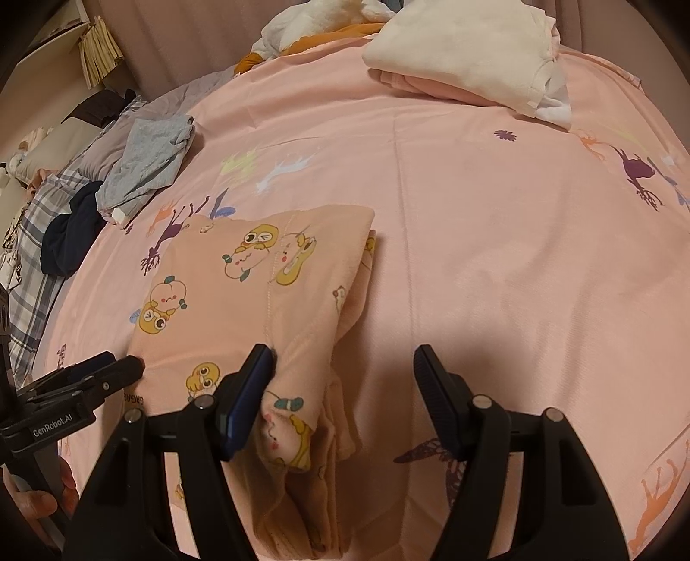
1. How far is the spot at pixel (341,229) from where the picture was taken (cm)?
15.7 cm
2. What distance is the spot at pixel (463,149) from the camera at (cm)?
21.6 cm
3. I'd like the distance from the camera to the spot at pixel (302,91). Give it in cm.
35.1 cm
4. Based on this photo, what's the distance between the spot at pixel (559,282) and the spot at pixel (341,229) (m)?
0.142 m
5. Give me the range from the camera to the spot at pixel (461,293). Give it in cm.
14.3 cm
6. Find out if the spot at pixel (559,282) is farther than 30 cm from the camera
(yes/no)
no
